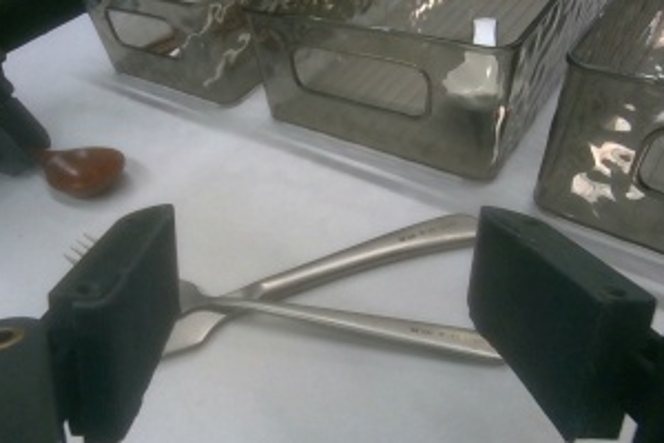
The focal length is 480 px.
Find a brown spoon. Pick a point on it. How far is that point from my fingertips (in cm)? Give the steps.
Where the fingertips would meet: at (318, 232), depth ≈ 11.2 cm
Brown spoon: at (80, 169), depth ≈ 29.3 cm
Ahead = object depth − fingertip depth = 29.3 − 11.2 = 18.1 cm
Right of the fingertips ≈ -13.1 cm
Down from the fingertips ≈ -2.8 cm
Straight-line distance = √(ahead² + right² + down²) = √(18.1² + (-13.1)² + (-2.8)²) = 22.5 cm
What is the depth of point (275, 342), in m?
0.205
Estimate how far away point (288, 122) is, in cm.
31.5
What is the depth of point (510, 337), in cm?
8.8
